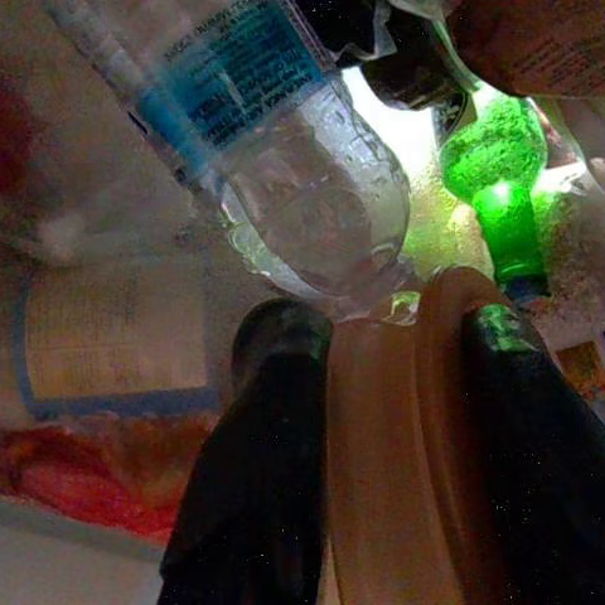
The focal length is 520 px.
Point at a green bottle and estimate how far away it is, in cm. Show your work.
Location: (493, 160)
Opposite edges: (492, 100), (494, 266)
Size in the image = √((494 − 492)² + (266 − 100)²) = 166 px
True size ≈ 10.2 cm
Distance from the camera = focal length × true size ÷ size in the image = 520 × 10.2 ÷ 166 = 32.0 cm
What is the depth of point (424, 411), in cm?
7.3
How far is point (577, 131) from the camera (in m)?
0.29
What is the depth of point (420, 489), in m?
0.07
